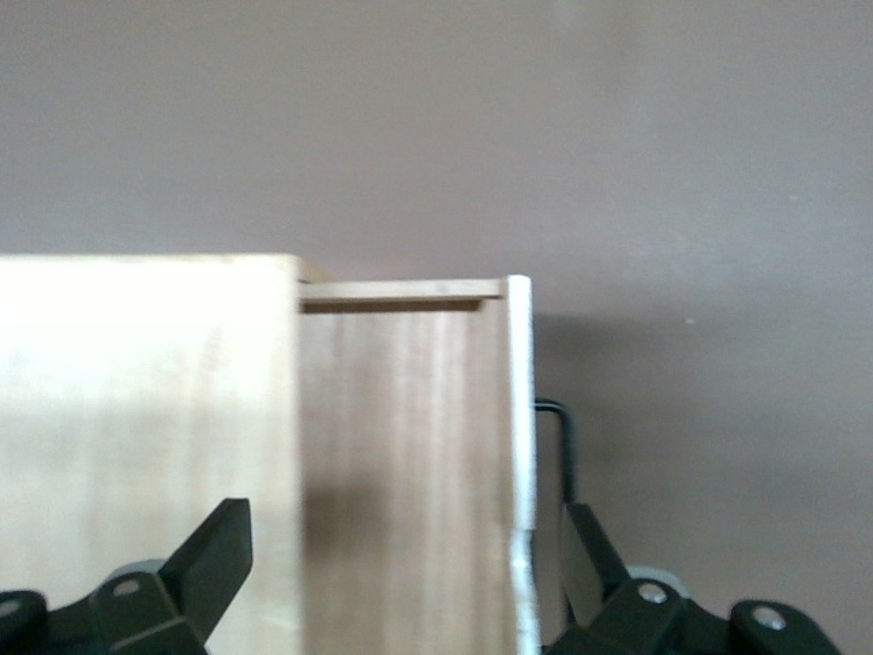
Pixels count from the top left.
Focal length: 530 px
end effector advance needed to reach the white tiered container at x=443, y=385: no white tiered container in this image
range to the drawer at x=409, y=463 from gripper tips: 7.3 inches
